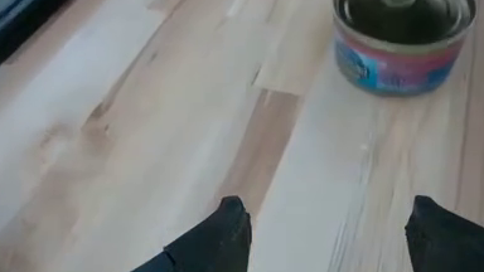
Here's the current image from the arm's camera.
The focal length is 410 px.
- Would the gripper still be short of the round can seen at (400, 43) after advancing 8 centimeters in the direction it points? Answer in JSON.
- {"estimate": true}
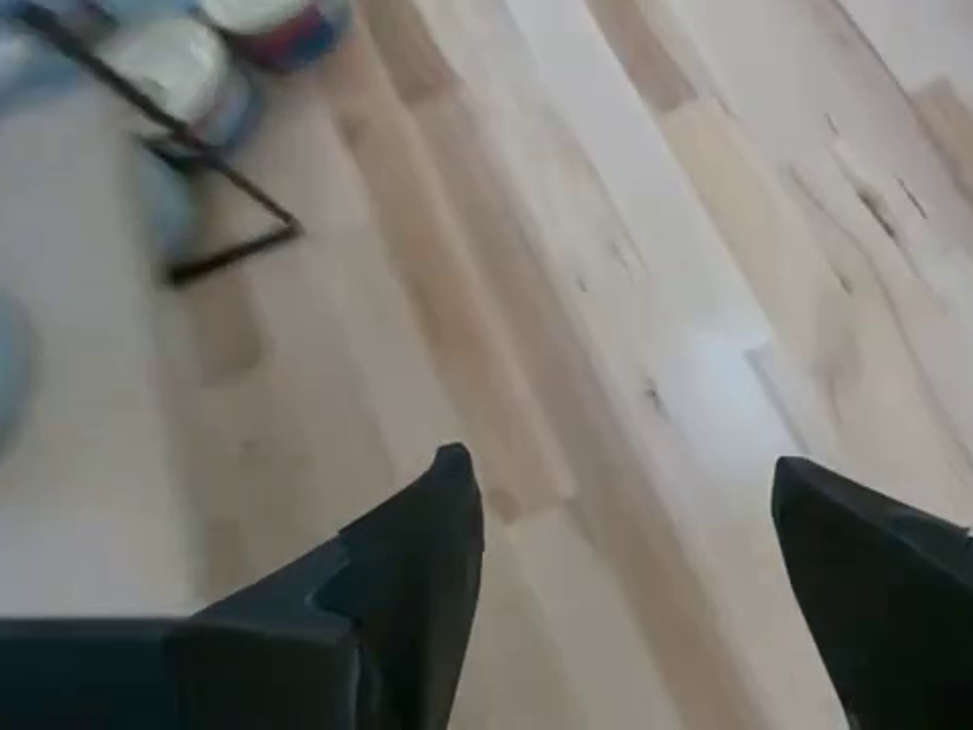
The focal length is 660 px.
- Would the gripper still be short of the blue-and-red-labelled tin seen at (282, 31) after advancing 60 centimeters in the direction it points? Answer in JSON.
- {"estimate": false}
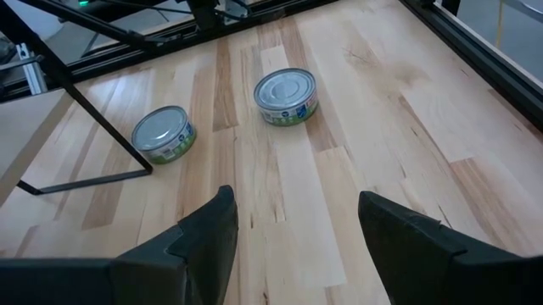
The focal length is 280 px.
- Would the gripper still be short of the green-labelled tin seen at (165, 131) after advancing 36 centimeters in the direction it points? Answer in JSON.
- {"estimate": false}
